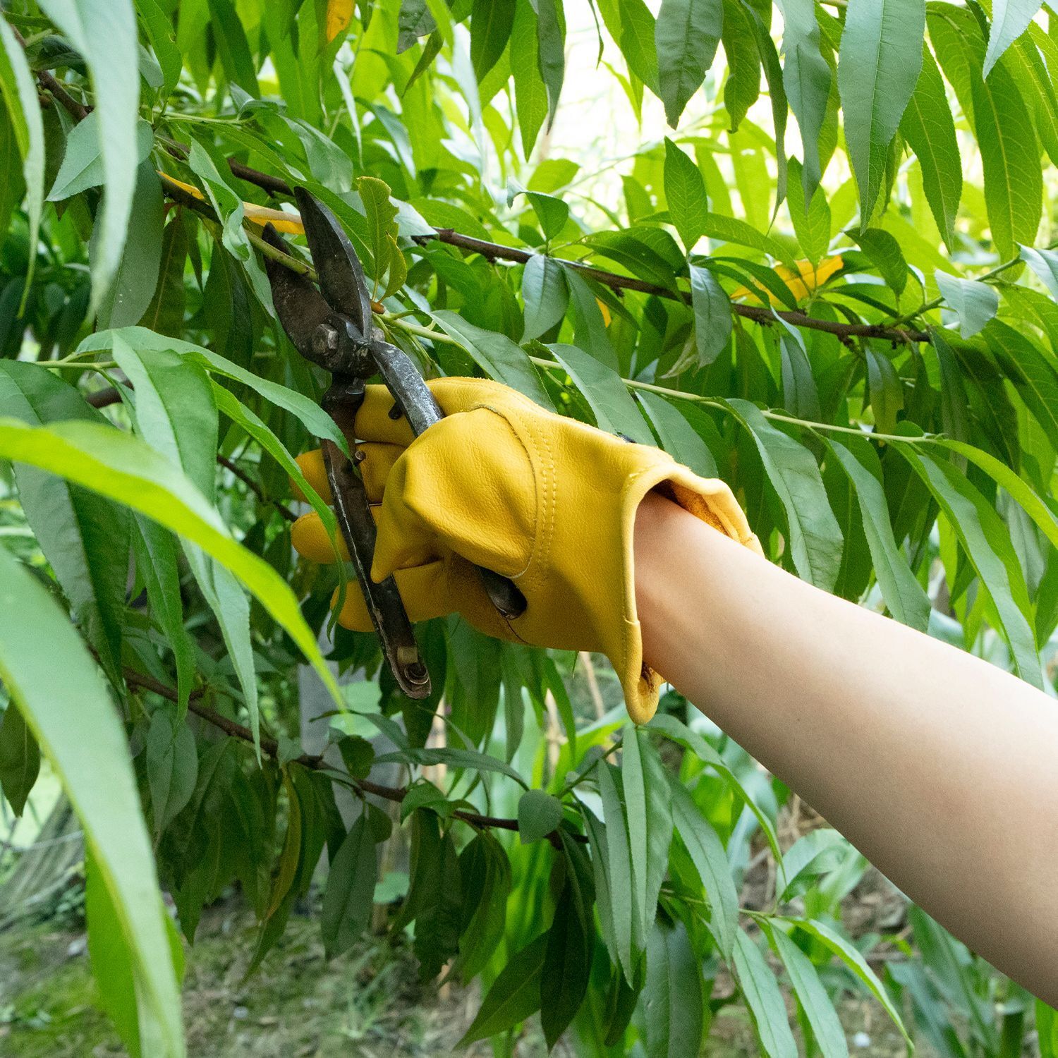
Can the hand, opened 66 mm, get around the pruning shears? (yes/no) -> Yes.
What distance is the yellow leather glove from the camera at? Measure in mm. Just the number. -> 578
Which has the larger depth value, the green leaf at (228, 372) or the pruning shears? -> pruning shears
